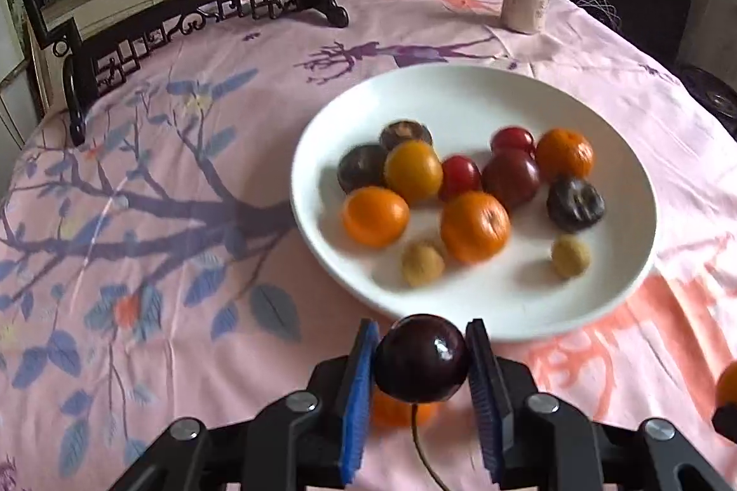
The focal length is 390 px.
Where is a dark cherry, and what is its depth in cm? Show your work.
Pixel: (422, 357)
Opposite edges: (408, 403), (437, 316)
Span in pixels = √((437 - 408)² + (403 - 316)²) = 92 px
Physical span ≈ 2.7 cm
Depth = focal length × physical span / span in pixels = 390 × 2.7 / 92 = 11.4 cm
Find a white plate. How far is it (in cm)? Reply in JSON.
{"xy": [624, 170], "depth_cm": 27.1}
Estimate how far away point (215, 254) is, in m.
0.236
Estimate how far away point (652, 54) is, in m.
1.252
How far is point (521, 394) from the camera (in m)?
0.082
